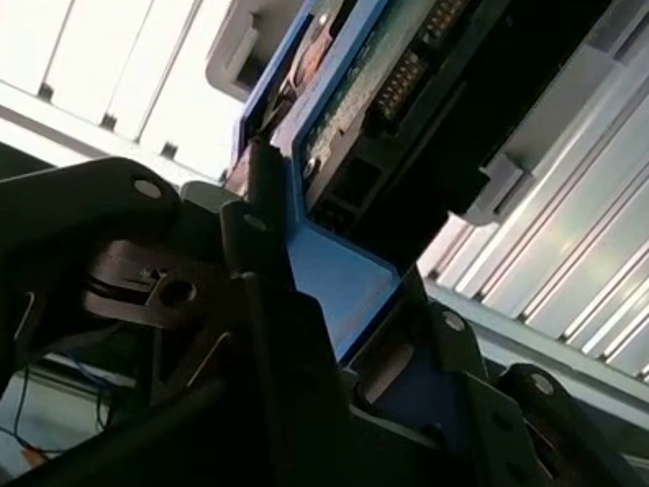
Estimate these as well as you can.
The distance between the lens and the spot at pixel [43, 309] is 0.096 m.
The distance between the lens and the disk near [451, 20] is 0.127 m.
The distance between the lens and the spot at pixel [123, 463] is 0.068 m.
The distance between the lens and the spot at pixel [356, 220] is 0.143 m.
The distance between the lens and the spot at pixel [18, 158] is 1.211 m.
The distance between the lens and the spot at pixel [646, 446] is 1.610 m.
